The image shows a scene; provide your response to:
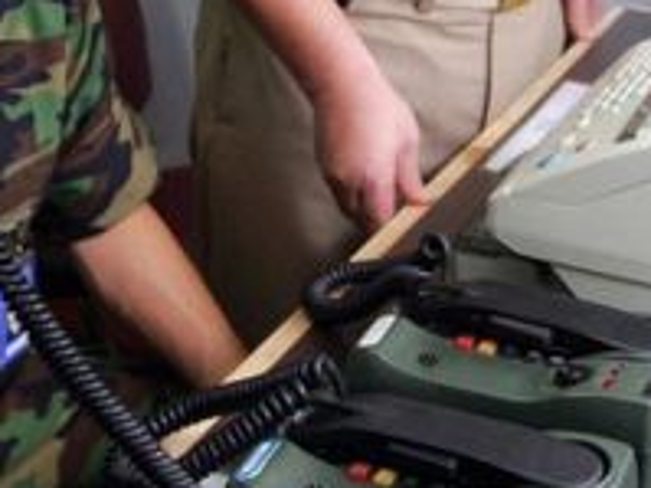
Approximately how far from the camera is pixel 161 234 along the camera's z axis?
4.70 ft

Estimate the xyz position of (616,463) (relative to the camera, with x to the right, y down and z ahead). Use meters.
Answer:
(0.17, 0.13, 0.90)

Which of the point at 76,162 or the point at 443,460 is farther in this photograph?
the point at 76,162

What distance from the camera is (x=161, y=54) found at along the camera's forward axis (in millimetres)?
2414

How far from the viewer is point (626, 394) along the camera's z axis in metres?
0.96

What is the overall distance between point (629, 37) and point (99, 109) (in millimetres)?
814

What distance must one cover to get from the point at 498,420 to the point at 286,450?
0.14 m

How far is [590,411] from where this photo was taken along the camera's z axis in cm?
97

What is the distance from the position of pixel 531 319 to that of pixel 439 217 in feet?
1.26

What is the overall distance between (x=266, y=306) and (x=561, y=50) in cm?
50

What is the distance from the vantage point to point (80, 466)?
132cm

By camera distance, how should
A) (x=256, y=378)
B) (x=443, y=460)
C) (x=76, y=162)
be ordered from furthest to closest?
1. (x=76, y=162)
2. (x=256, y=378)
3. (x=443, y=460)

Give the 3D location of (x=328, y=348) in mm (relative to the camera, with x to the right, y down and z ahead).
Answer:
(3, 82, 1211)

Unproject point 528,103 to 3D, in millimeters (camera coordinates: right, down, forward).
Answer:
(228, -158, 1673)

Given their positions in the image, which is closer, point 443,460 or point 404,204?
point 443,460

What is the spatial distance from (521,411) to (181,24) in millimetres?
1514

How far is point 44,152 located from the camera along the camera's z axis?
4.29 feet

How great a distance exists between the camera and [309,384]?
1033mm

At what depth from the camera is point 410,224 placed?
4.61ft

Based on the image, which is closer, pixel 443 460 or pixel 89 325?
pixel 443 460

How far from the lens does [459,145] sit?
1.76 meters

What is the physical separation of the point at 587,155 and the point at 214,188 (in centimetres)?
69

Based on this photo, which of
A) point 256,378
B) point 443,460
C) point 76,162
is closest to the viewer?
point 443,460
